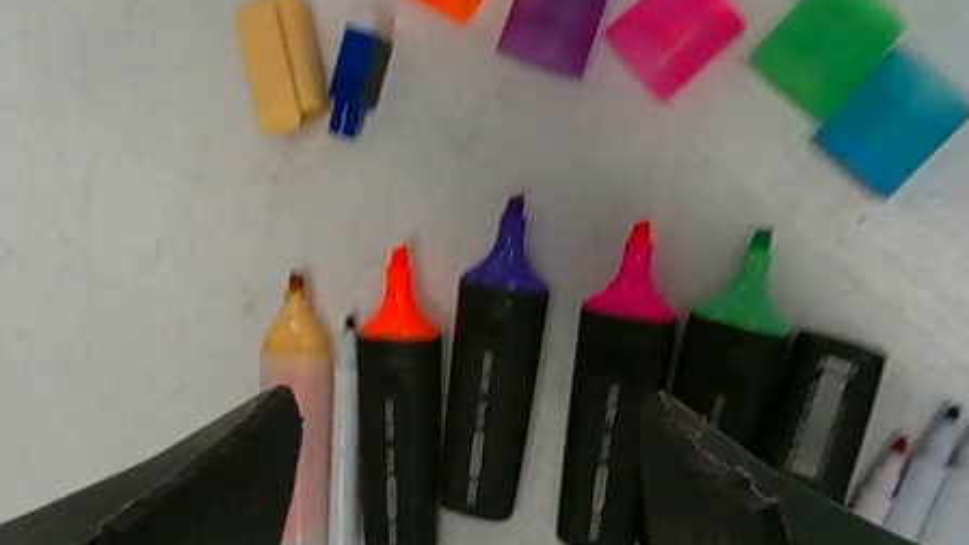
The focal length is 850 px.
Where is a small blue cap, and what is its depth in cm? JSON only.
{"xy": [907, 111], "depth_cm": 21.8}
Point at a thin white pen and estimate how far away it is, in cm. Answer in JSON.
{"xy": [344, 511], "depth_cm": 28.3}
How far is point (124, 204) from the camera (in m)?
0.300
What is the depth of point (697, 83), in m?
0.242
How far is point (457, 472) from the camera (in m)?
0.261
